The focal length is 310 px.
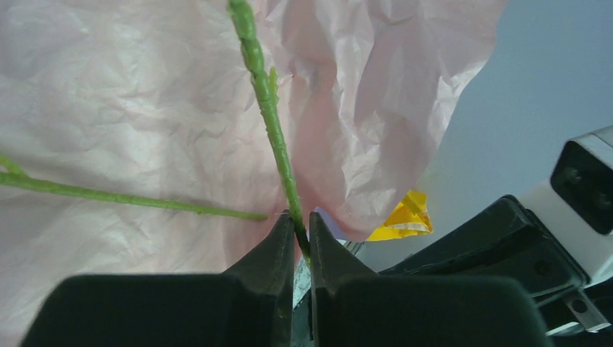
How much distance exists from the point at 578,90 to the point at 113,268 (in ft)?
2.771

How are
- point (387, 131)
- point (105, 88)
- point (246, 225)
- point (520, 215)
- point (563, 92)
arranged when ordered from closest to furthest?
point (105, 88) < point (520, 215) < point (246, 225) < point (387, 131) < point (563, 92)

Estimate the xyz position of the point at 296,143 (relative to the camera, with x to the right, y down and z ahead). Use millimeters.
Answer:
(-13, -36, 338)

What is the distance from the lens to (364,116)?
317mm

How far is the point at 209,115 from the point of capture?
223 millimetres

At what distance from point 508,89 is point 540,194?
0.610 meters

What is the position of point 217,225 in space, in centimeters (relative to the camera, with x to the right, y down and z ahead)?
(-7.3, 3.9, 25.2)

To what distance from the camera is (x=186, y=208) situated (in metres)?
0.210

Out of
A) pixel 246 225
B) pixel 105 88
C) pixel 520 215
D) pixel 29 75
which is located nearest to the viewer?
pixel 29 75

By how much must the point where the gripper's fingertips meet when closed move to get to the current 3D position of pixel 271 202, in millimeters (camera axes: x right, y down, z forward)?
(-37, 9, 182)

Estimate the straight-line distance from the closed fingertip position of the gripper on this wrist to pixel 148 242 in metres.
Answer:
0.103

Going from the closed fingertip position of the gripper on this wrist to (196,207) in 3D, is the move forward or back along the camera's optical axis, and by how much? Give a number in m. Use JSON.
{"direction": "forward", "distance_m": 0.070}

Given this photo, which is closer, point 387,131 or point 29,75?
point 29,75

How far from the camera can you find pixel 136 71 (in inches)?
6.60

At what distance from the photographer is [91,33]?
14.4 cm

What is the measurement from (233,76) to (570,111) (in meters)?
0.735

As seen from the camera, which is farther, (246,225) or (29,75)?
(246,225)

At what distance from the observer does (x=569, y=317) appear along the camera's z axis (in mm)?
157

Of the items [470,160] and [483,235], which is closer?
[483,235]

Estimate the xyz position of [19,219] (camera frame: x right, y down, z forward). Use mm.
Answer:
(-118, 17, 125)

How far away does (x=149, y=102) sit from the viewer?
176 millimetres

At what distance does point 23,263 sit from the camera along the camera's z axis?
12.7 cm

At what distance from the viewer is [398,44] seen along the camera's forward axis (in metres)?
0.301

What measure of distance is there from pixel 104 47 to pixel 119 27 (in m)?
0.015

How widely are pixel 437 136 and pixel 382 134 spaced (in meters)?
0.056

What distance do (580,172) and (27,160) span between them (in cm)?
26.4

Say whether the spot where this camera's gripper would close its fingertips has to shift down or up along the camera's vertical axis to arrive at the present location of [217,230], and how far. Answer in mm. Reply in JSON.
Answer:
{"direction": "down", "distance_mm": 25}
